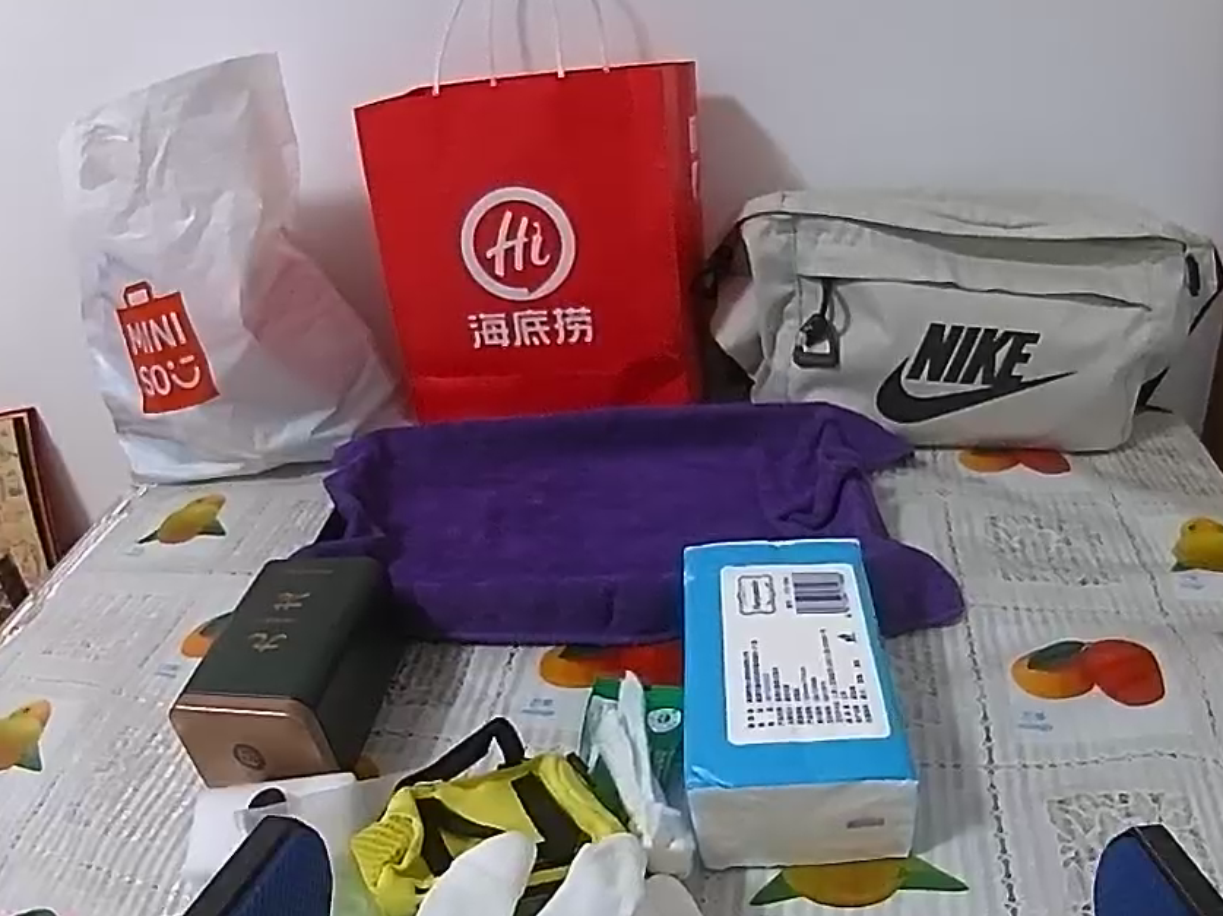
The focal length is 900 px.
Prompt: Seen from the camera, does the purple towel at <610, 517> have to move closer or farther to get over to the blue tissue pack?
Response: closer

Prompt: For grasp planning: is the width of the blue tissue pack more than 3.7 cm?
Response: yes

Prompt: To get to the purple towel at <610, 517>, what vertical direction in the photo does the blue tissue pack need to move in?
Response: up

